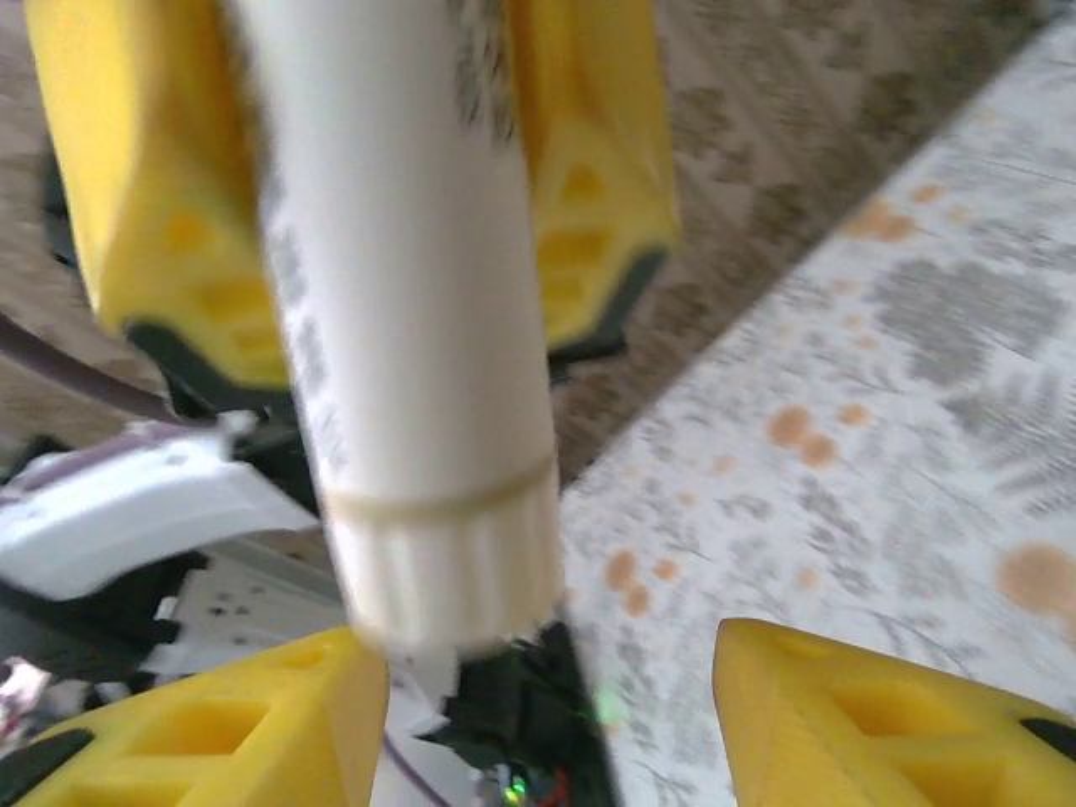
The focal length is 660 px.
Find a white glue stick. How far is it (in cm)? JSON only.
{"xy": [397, 210], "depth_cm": 5.1}
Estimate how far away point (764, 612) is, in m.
0.487
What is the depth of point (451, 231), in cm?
5.3
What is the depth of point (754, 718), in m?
0.078
